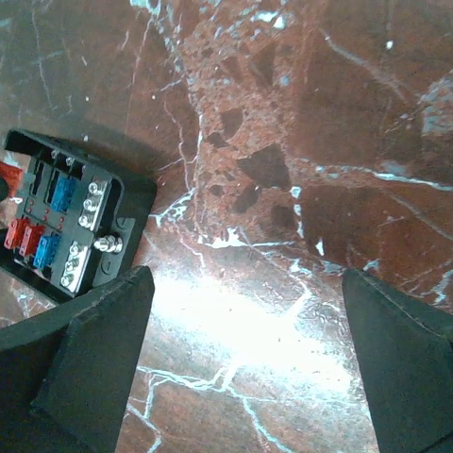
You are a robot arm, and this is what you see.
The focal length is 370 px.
Query: fingertips—the red fuse @ (15,233) distance?
[A] 0.06 meters
[B] 0.15 meters
[C] 0.24 meters
[D] 0.09 meters
Result: [B]
Query: Would the gripper have to move left or right to meet the blue fuse @ (49,243)?
[A] left
[B] right
Result: [A]
Query: How far forward, along the gripper's axis, is the blue fuse @ (49,243) from the tips of the jaws?
[A] 0.03 meters
[B] 0.05 meters
[C] 0.02 meters
Result: [B]
